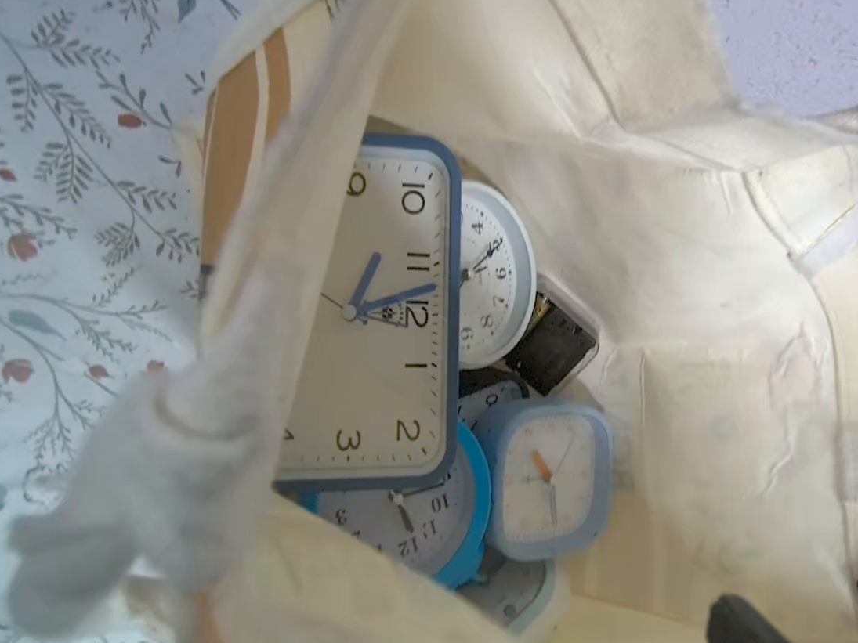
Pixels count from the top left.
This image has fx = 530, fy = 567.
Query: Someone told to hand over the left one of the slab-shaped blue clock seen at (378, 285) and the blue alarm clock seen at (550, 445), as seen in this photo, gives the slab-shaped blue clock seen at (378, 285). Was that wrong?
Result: No.
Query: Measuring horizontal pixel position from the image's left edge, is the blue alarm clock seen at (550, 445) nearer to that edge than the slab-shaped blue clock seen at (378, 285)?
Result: No.
